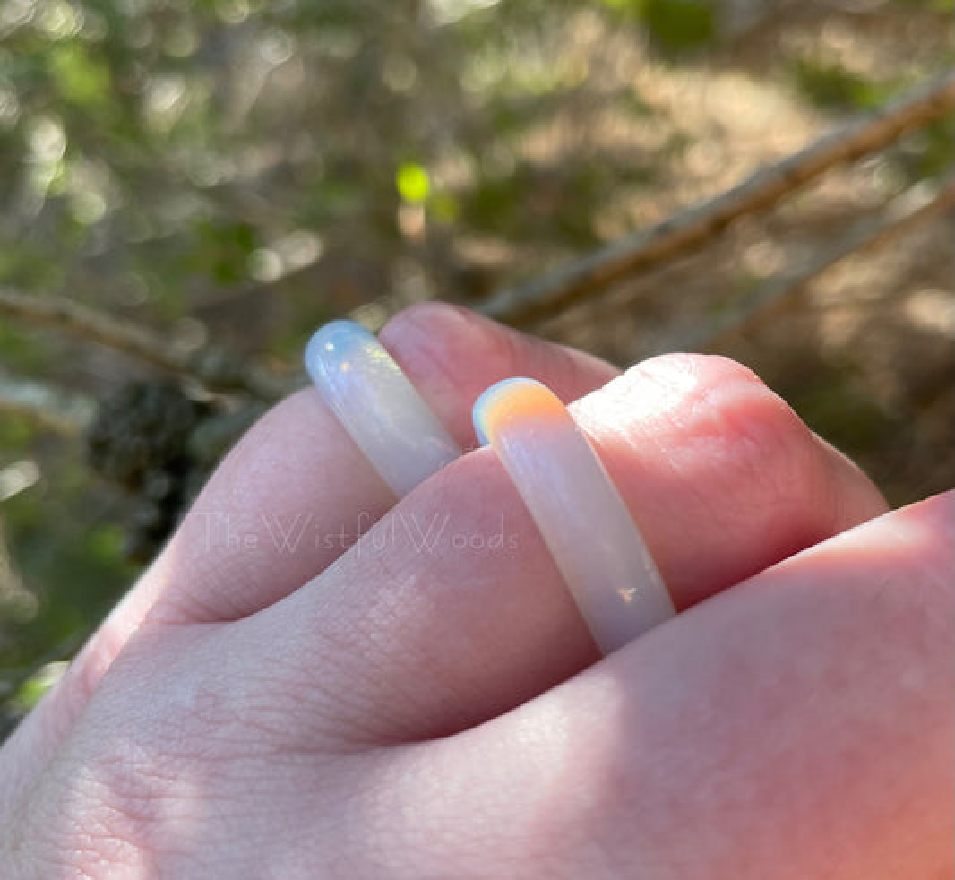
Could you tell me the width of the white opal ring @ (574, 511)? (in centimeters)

0.6 cm

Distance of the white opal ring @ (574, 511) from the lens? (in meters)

0.118 m

